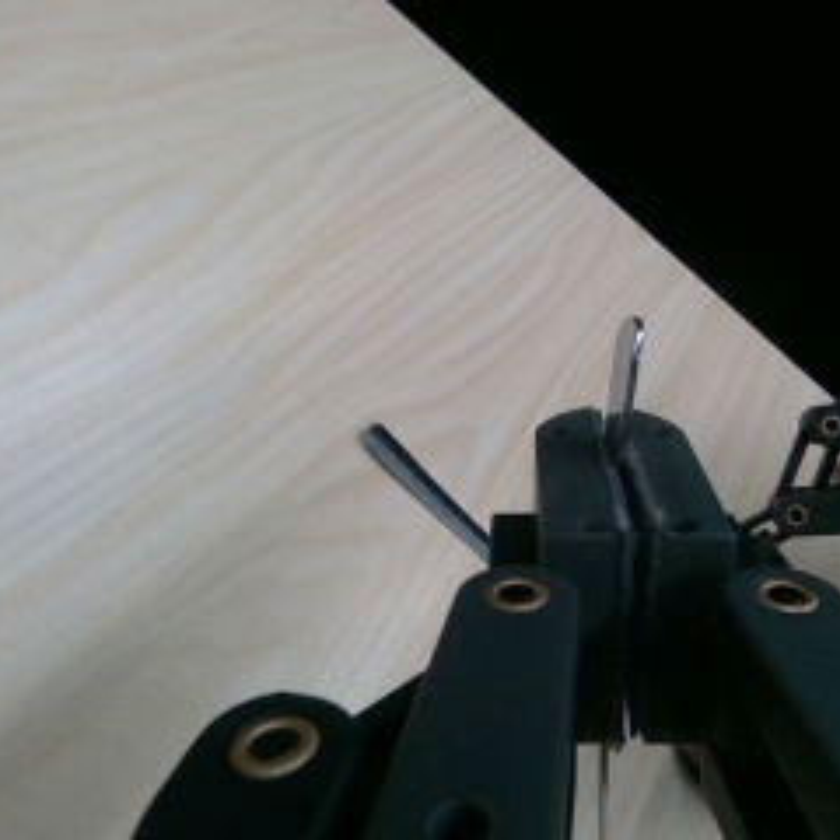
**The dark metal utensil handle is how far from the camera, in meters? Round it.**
0.24m.

